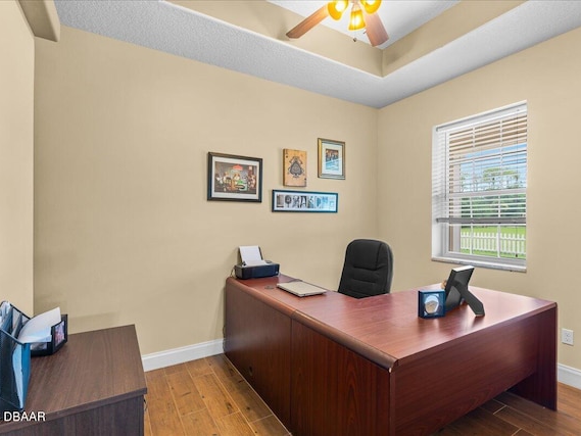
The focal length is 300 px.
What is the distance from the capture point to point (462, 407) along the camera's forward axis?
4.81 ft

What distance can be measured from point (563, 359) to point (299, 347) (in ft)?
7.05

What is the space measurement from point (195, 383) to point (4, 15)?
2404mm

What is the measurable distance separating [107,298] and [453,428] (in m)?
2.47

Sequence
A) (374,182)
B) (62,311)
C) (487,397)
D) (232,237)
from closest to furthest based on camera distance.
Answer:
(487,397) → (62,311) → (232,237) → (374,182)

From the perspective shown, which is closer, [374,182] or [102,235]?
[102,235]

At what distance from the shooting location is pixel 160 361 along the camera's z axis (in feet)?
8.03

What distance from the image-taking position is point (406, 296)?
1.94 m

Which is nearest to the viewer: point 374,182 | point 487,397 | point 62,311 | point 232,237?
point 487,397

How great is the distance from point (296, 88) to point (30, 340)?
289 centimetres

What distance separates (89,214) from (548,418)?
3.31 m

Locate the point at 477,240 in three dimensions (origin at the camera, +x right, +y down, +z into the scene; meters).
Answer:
(1.82, 0.22, 2.94)

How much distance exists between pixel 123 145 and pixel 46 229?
2.59ft

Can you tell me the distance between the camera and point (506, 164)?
267 centimetres

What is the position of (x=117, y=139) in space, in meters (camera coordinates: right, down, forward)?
(-1.33, -0.60, 2.31)

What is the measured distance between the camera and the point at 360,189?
3.66 metres

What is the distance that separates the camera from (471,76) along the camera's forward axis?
2.83m

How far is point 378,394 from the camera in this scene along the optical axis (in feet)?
3.74

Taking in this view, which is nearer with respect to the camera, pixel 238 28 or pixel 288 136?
pixel 238 28

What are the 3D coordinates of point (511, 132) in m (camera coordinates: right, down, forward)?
(1.92, -0.75, 2.64)

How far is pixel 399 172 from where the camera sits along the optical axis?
11.6 ft

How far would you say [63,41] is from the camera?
7.04ft
